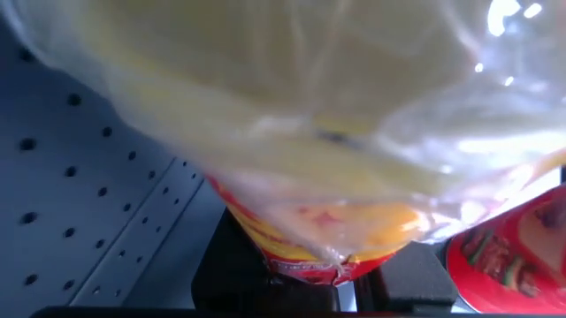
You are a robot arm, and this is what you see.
If I'm looking through this camera, how far away is the point at x=76, y=186 (cm)? Leave out the unit.

13.3

Given the point at x=95, y=124 and the point at x=129, y=261, return the one farther from the camera.

point at x=129, y=261

Estimate depth: the point at x=81, y=145. [cm] Leave out the unit.

12.8

How much is the distance from the point at x=87, y=126 to the point at x=539, y=284 (cm)? Leave out the unit.

23.7

Along the viewing direction, how far away is the point at x=157, y=257 (cm)? Leave out the unit.

21.6

What is the direct line distance between the point at x=95, y=124 and the point at x=81, y=145 (cm)? Leave out the unit.

1.1

For this image, is the camera closer to the point at x=87, y=126 or not, when compared with the point at x=539, y=284? (Y/N)

Y

